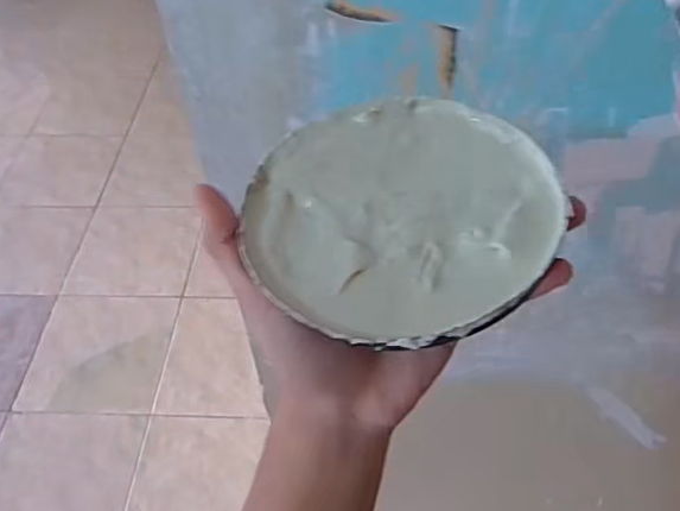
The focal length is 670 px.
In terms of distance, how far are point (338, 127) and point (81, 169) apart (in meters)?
2.28

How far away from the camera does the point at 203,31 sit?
0.45m

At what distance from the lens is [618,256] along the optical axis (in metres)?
0.60

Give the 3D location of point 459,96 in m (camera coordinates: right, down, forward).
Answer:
(0.086, -0.113, 0.476)

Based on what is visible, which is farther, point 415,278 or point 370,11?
point 370,11

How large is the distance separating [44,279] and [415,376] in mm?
2147

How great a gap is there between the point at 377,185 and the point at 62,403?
1.70m

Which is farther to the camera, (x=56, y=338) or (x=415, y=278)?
(x=56, y=338)

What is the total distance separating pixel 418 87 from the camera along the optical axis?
46.8 centimetres

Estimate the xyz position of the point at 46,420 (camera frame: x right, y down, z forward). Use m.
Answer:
(-0.742, 0.416, 1.691)

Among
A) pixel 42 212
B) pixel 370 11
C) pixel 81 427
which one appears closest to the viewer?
pixel 370 11

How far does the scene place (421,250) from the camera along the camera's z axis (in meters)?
0.31

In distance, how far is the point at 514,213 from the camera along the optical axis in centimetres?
31.2

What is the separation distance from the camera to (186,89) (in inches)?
19.17

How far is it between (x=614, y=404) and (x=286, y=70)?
56.5cm

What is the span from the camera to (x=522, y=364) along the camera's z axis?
727 millimetres

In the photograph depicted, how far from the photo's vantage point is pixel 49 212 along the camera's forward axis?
2.17 m

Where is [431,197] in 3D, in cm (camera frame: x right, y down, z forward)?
(4.5, -2.8, 32.9)

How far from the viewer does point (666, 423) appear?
80.0 cm

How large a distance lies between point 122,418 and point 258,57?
144.0cm

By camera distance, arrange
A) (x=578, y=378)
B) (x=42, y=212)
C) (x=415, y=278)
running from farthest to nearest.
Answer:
1. (x=42, y=212)
2. (x=578, y=378)
3. (x=415, y=278)

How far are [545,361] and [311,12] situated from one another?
0.46 meters

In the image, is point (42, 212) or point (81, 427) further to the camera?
point (42, 212)
